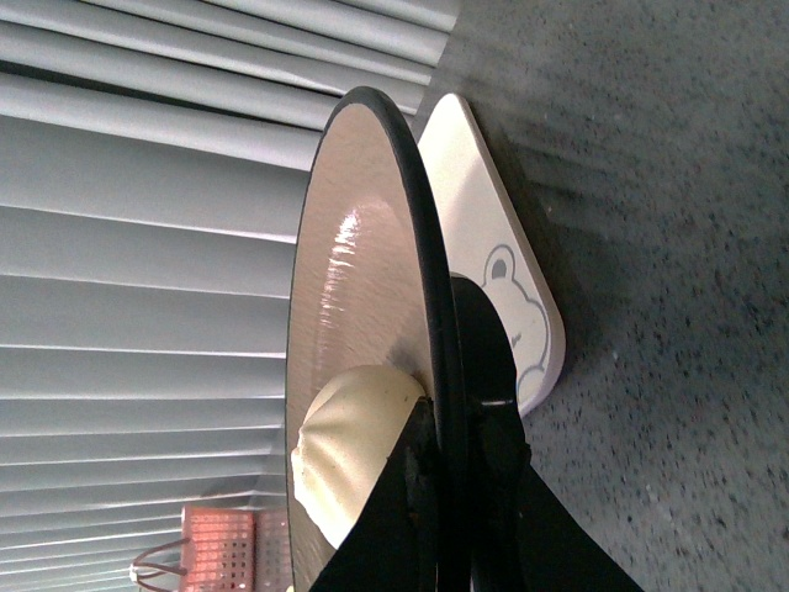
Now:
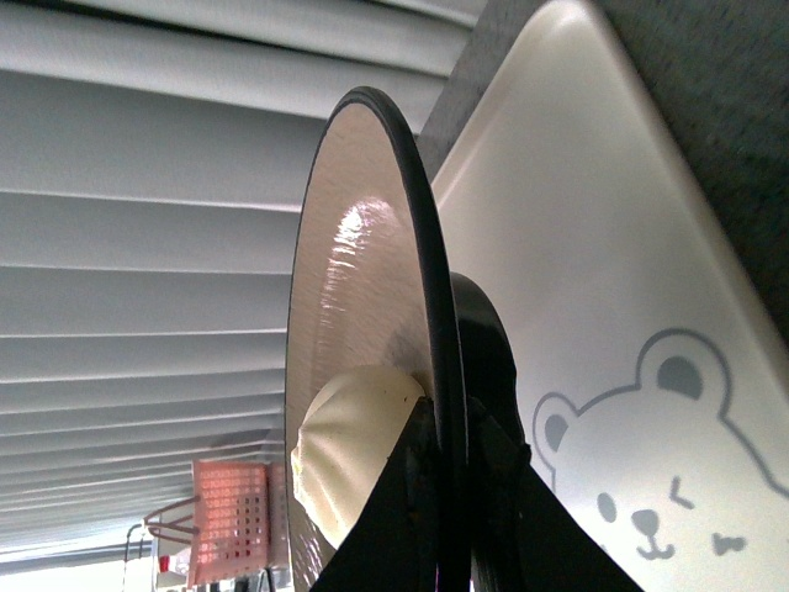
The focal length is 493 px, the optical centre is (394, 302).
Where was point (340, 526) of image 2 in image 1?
moved
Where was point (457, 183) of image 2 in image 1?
hidden
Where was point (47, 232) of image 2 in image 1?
[110, 253]
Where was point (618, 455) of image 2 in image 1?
hidden
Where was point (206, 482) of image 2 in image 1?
[196, 526]
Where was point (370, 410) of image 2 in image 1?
moved
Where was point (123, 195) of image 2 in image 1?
[175, 220]
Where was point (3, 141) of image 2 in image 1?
[101, 180]
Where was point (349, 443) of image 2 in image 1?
moved
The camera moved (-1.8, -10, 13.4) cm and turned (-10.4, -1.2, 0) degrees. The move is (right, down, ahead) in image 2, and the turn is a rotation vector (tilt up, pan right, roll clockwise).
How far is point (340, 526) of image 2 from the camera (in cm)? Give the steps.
Same point in image 1: it moved, so can't triangulate
Estimated depth ≈ 12.9 cm
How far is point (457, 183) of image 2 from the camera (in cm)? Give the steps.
Same point in image 1: hidden, so can't triangulate
Estimated depth ≈ 30.0 cm
